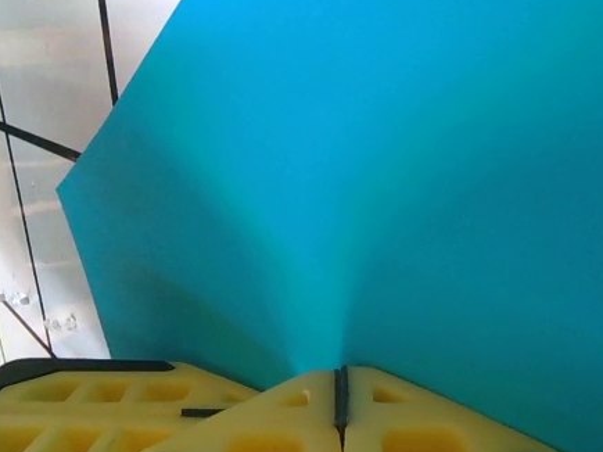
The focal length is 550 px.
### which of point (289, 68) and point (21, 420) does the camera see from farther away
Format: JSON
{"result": "point (21, 420)"}

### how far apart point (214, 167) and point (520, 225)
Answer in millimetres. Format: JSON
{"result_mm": 64}

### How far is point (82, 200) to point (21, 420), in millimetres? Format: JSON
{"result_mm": 76}

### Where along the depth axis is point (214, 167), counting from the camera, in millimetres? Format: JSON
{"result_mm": 109}

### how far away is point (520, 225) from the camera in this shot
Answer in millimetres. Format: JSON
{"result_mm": 64}

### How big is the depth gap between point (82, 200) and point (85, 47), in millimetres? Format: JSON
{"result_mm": 27}

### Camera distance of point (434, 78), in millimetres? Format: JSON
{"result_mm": 67}

